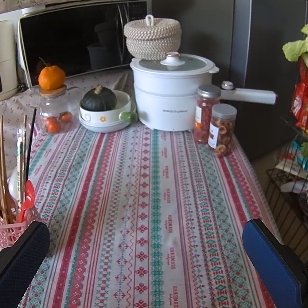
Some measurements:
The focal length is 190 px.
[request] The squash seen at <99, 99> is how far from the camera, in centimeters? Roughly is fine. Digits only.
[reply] 61
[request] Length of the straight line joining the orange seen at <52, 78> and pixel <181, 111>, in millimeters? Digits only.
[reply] 378
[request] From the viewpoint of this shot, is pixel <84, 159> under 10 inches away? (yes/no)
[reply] No.
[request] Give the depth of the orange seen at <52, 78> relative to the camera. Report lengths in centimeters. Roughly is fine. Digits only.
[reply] 58
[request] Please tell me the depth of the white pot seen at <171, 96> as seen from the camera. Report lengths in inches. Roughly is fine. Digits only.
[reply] 22
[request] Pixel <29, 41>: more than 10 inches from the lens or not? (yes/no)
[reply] Yes.
